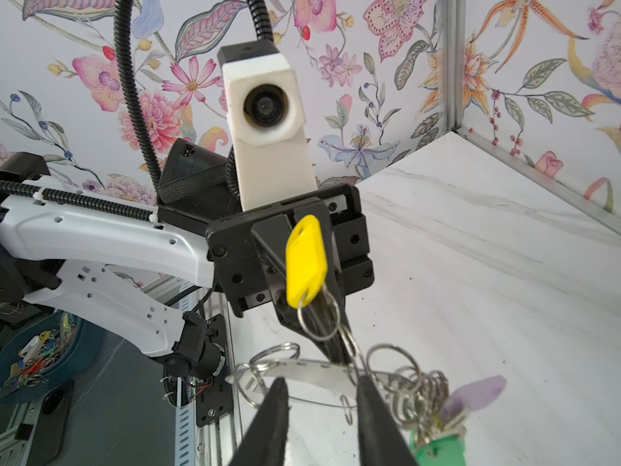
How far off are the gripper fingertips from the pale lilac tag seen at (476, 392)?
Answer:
40.4 cm.
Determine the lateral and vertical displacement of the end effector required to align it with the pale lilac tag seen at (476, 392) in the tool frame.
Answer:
Right: 22.5 cm / down: 27.5 cm.
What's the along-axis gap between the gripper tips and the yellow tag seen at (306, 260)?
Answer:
3.4 cm.
